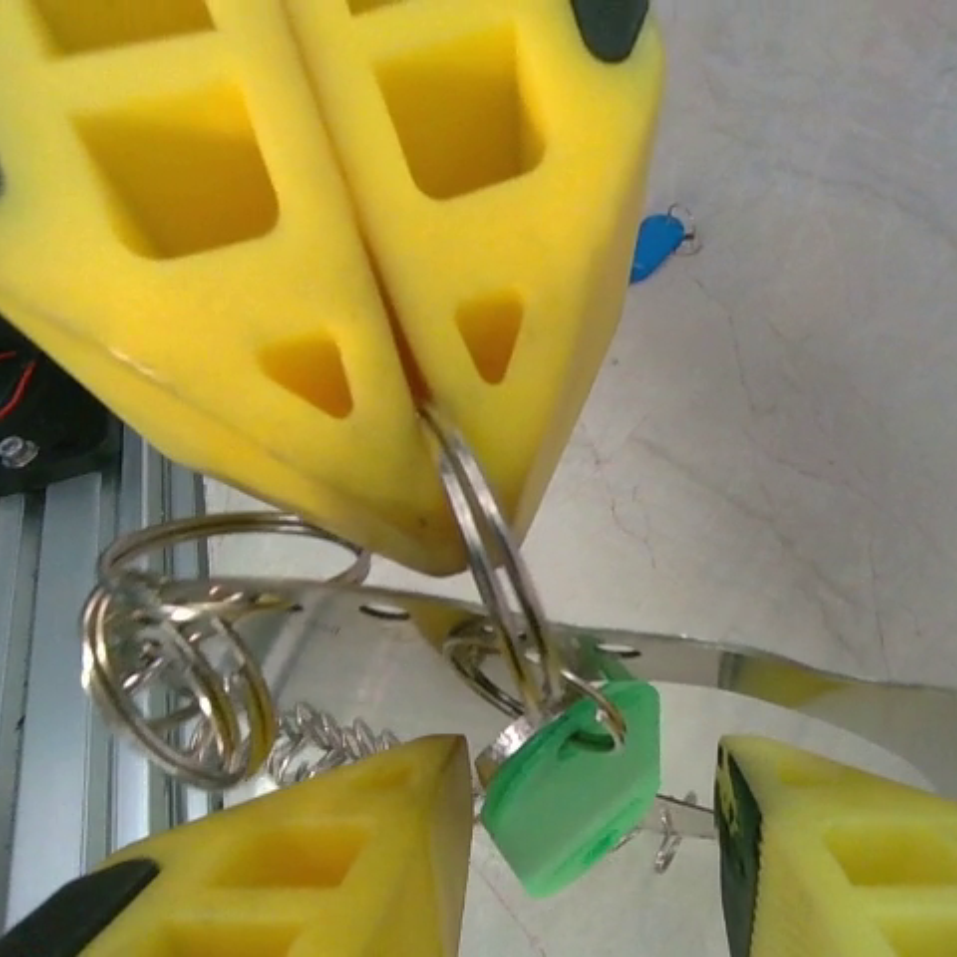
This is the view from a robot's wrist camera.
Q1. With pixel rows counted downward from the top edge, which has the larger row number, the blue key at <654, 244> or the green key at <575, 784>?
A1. the green key

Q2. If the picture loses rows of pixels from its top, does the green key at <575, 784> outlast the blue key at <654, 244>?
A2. yes

